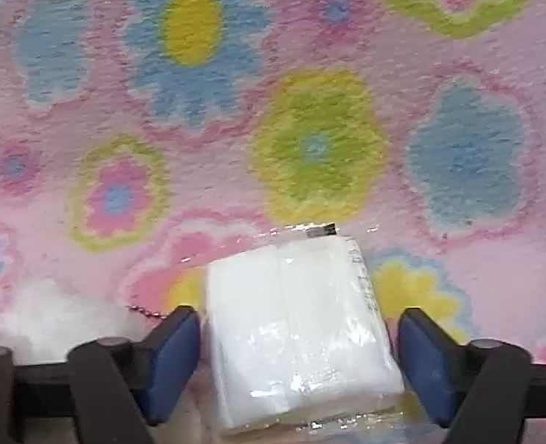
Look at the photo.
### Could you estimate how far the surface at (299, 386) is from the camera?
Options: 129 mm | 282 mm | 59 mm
129 mm

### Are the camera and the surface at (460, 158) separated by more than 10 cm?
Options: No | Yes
Yes

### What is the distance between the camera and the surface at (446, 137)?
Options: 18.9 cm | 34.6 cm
18.9 cm

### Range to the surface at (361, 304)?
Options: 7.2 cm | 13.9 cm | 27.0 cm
13.9 cm

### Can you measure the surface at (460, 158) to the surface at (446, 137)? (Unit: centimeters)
0.9 cm.

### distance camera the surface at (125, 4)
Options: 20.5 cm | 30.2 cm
20.5 cm

